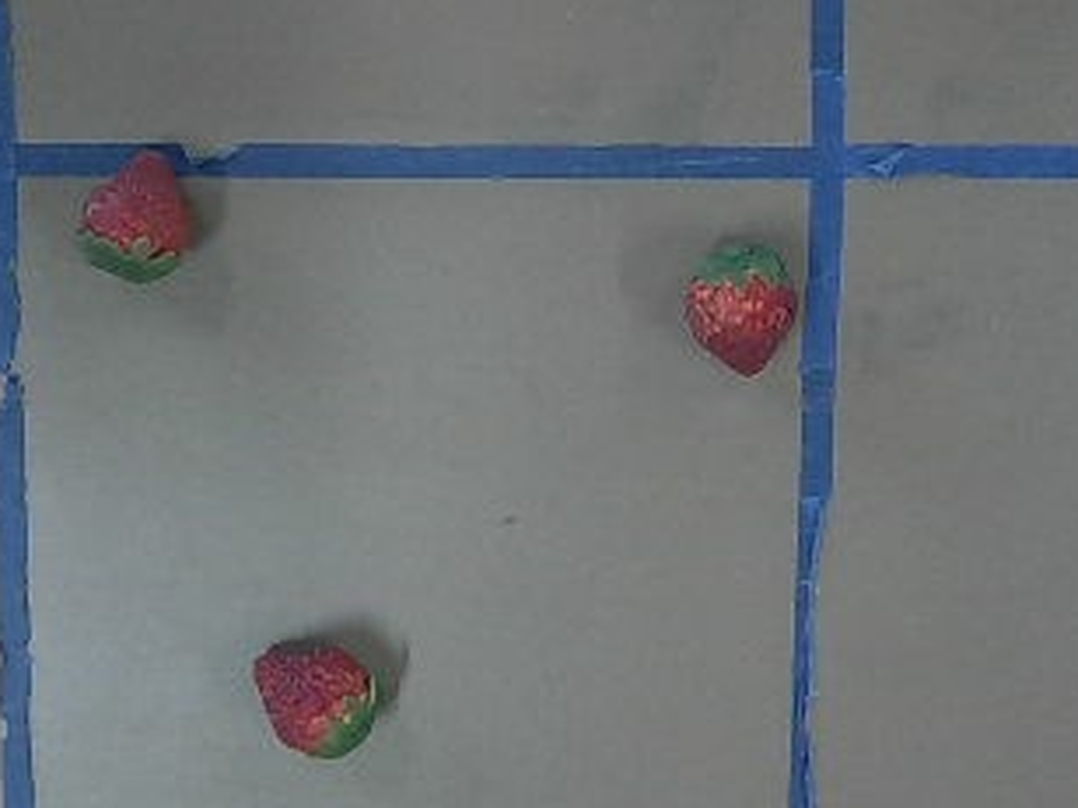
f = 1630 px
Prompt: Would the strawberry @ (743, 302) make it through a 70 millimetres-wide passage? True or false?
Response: True.

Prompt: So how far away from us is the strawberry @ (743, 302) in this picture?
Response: I'd estimate 17.8 inches.

